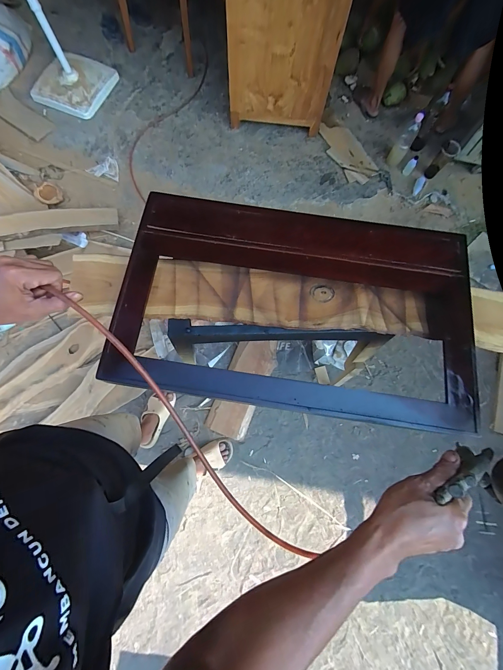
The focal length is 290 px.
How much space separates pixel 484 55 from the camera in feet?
3.938

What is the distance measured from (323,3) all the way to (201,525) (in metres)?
2.063

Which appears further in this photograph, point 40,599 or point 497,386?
point 497,386

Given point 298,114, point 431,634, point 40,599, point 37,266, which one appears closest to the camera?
point 40,599

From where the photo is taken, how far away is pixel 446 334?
632mm

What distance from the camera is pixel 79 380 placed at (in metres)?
1.321

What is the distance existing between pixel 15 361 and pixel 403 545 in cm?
160.5

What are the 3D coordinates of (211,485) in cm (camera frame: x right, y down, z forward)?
(-17.4, 65.0, 124.4)

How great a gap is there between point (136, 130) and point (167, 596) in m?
2.166

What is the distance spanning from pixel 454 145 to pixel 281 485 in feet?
5.768

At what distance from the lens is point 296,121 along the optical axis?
4.807 ft

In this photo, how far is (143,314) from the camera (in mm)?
650

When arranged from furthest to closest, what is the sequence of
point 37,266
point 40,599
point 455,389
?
point 455,389
point 37,266
point 40,599

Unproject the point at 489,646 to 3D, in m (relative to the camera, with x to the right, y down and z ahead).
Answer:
(0.933, 1.222, 1.131)

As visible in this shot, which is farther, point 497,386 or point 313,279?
point 497,386

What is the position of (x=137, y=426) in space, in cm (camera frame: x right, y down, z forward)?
(-34.1, 27.6, 86.5)

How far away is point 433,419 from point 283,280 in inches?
16.58

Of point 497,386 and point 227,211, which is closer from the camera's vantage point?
point 227,211

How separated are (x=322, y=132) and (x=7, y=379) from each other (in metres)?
1.945

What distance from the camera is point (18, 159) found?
1491 mm

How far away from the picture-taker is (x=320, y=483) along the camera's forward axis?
1.259 m

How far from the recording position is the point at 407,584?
1180 millimetres

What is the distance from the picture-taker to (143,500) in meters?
0.432
